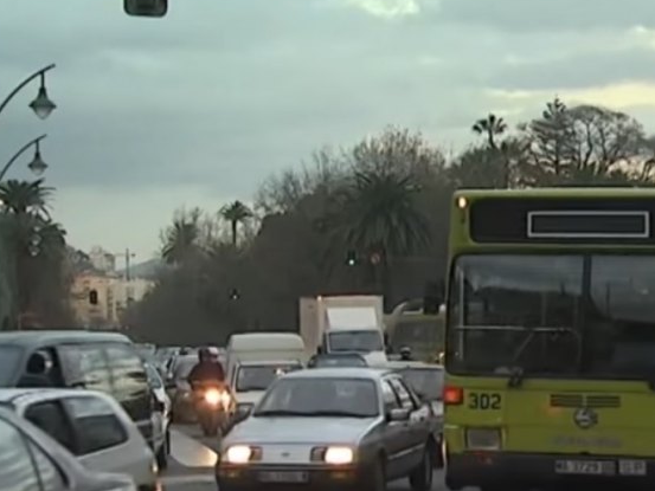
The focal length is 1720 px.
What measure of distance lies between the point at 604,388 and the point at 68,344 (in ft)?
17.7

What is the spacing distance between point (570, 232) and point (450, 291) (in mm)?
1181

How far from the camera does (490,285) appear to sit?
15.2m

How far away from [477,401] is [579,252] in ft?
5.23

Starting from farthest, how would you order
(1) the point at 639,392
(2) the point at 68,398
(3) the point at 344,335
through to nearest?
1. (3) the point at 344,335
2. (1) the point at 639,392
3. (2) the point at 68,398

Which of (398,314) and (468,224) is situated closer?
(468,224)

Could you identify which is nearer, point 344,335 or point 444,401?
point 444,401

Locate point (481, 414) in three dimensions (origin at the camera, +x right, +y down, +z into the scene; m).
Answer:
(1.36, 1.49, 15.14)

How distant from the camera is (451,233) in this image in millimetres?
15484

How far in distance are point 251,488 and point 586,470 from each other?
149 inches

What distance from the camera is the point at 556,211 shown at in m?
15.3

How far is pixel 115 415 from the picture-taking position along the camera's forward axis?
1109 cm

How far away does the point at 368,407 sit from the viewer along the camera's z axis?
1872cm

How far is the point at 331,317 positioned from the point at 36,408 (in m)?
43.0

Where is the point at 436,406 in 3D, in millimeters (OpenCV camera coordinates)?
(1638, 2421, 25793)

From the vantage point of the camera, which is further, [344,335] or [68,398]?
[344,335]

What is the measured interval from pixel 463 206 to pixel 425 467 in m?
5.78

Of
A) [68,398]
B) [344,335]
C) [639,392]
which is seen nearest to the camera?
[68,398]

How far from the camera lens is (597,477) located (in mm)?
14943

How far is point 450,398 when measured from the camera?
1518cm

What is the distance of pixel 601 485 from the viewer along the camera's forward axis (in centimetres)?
1512

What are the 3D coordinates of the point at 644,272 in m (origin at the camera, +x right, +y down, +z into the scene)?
(2.77, 0.24, 14.97)

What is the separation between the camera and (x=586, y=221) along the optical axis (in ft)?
49.8
